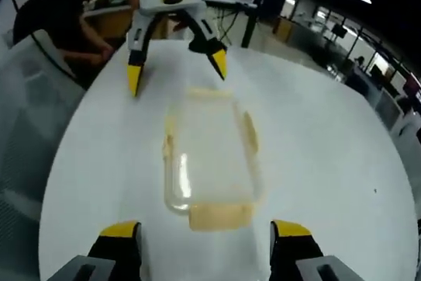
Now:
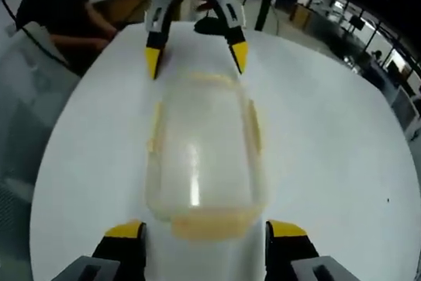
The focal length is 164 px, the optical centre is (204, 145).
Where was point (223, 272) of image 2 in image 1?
[237, 256]
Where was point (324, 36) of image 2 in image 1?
[307, 47]
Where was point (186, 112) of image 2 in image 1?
[190, 121]
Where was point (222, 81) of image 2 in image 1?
[218, 95]
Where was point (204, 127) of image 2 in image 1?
[207, 134]
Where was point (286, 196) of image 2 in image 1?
[282, 188]
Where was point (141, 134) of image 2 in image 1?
[152, 141]
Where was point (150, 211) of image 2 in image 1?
[166, 206]
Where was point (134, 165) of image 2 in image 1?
[148, 167]
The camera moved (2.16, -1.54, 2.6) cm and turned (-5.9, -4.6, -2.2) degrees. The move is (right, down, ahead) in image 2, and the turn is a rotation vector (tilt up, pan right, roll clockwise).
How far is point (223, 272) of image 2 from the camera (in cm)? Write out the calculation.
Match in image 1: (237, 256)
Lens distortion: too large to triangulate
Estimated depth ≈ 11.0 cm
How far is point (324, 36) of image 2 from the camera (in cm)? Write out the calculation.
Match in image 1: (307, 47)
Lens distortion: too large to triangulate
Estimated depth ≈ 258.2 cm
